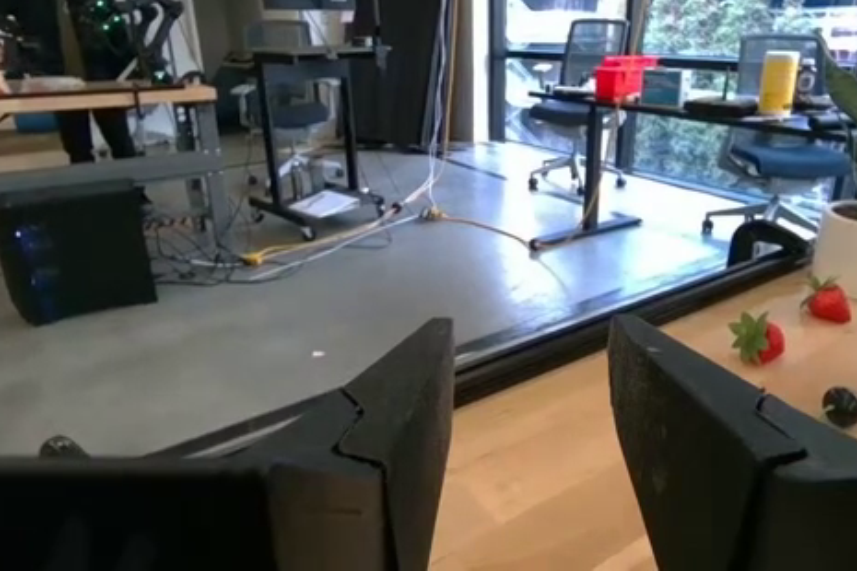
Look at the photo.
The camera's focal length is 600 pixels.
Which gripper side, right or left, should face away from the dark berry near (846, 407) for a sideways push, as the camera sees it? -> left
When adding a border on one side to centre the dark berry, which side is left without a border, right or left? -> left
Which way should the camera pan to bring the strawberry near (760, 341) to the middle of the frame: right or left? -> right
